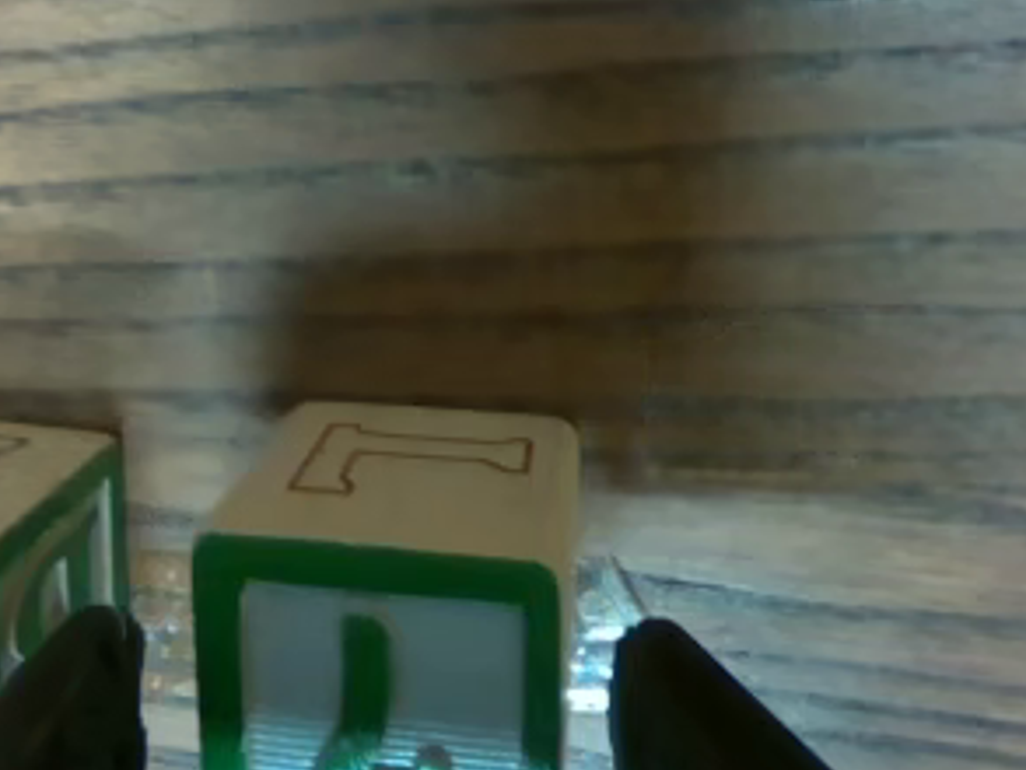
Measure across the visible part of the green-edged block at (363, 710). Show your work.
True size ~ 2.7 cm
Edge pixels: (202, 696), (562, 728)
Apparent size = sqrt((562 - 202)**2 + (728 - 696)**2) = 361 px
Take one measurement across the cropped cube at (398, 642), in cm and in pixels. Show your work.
True size ~ 2.8 cm
Edge pixels: (196, 629), (566, 654)
Apparent size = sqrt((566 - 196)**2 + (654 - 629)**2) = 371 px
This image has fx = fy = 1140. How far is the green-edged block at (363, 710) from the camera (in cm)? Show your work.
Distance = focal length * true size / apparent size = 1140 * 2.7 / 361 = 8.5 cm
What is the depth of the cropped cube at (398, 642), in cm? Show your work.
Distance = focal length * true size / apparent size = 1140 * 2.8 / 371 = 8.6 cm
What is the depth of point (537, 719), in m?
0.084
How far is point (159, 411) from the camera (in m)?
0.121
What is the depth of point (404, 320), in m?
0.114
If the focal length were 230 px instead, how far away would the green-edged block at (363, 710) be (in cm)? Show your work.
Distance = focal length * true size / apparent size = 230 * 2.7 / 361 = 1.7 cm
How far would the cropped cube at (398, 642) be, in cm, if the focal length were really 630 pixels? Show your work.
Distance = focal length * true size / apparent size = 630 * 2.8 / 371 = 4.8 cm
